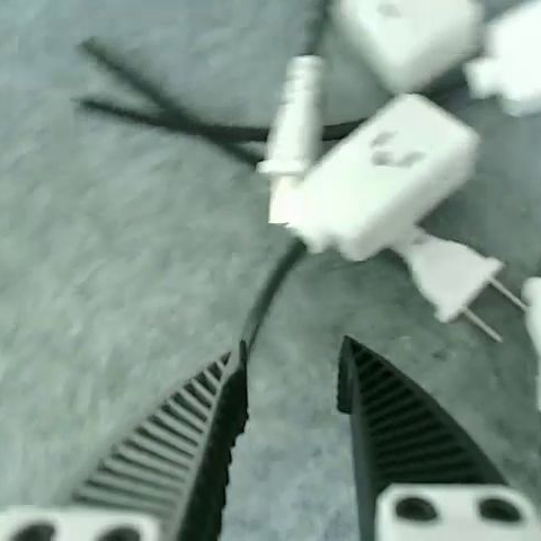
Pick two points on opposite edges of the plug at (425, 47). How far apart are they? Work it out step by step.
Physical span ≈ 4.0 cm
Edge pixels: (355, 47), (477, 47)
Apparent span = 477 - 355 = 122 px
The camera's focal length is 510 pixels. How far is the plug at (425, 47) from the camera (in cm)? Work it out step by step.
Distance from the camera = focal length × physical span / apparent span = 510 × 4.0 / 122 = 16.7 cm
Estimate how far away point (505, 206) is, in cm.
16.8
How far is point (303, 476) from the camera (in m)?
0.170
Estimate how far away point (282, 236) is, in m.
0.181
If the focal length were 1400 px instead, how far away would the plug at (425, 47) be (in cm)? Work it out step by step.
Distance from the camera = focal length × physical span / apparent span = 1400 × 4.0 / 122 = 45.9 cm
